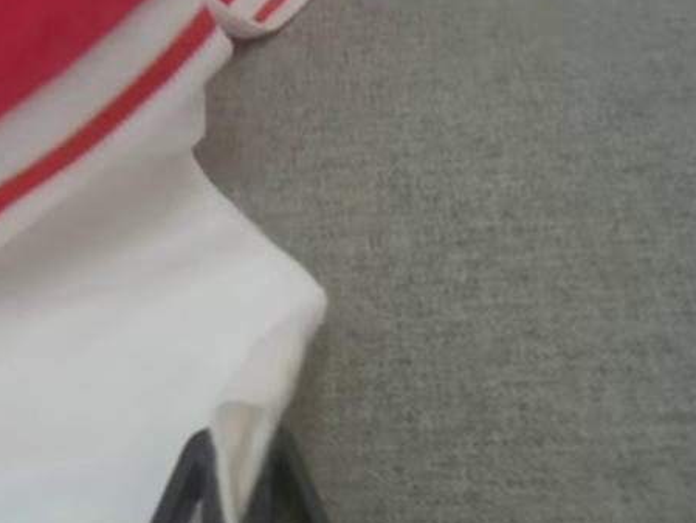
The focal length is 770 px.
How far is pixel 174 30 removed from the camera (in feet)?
0.439

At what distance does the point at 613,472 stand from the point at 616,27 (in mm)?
105

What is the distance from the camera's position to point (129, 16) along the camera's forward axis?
0.130 m

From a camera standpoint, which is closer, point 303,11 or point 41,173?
point 41,173

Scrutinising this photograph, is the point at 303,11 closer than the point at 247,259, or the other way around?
the point at 247,259

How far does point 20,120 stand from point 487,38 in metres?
0.098

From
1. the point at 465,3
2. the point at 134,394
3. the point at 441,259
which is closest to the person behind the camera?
the point at 134,394

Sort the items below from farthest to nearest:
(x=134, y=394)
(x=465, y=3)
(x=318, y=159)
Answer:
(x=465, y=3)
(x=318, y=159)
(x=134, y=394)

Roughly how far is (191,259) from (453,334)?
0.043m

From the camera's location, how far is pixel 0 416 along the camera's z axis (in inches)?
4.09

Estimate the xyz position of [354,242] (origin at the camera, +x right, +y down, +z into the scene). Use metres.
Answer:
(0.001, -0.003, 0.130)

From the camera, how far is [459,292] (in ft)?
0.395

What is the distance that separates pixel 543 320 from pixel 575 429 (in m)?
0.019

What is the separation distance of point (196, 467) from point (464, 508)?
1.37 inches

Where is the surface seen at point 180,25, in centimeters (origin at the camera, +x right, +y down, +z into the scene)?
(-2.9, -4.0, 13.5)

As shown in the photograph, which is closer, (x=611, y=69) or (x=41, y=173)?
(x=41, y=173)

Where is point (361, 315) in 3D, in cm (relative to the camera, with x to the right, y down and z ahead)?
(0.2, 0.8, 11.8)

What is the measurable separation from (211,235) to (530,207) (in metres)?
0.053

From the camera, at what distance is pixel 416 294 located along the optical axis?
12.1 centimetres

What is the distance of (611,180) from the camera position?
13.6cm

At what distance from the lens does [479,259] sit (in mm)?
125

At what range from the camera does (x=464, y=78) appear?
0.161 metres

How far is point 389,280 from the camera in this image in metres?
0.123
